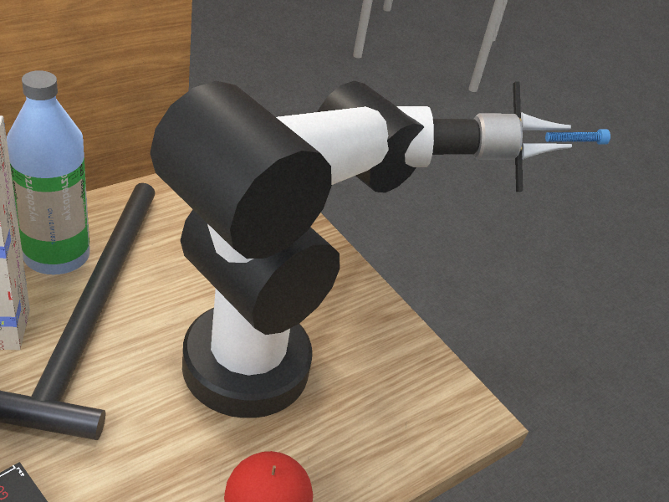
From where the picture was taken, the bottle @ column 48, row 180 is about 77.7 cm away.
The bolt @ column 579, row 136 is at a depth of 100.4 cm.
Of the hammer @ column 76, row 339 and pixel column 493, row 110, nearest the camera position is the hammer @ column 76, row 339.
